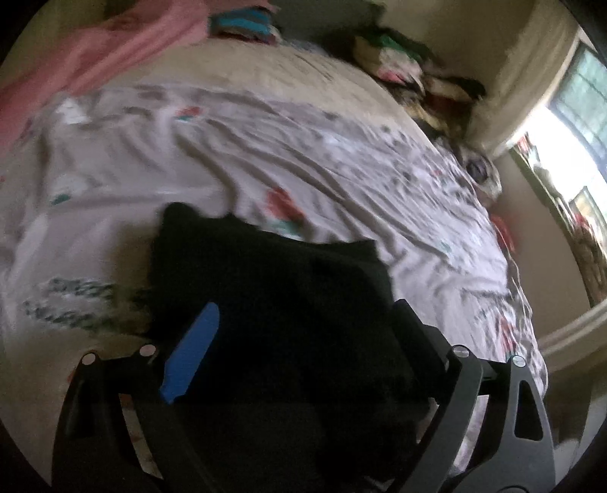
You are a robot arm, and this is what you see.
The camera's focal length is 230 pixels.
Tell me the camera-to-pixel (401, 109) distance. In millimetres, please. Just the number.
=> 854
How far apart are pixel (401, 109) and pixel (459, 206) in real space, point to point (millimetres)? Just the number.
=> 634
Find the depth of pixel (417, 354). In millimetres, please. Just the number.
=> 79
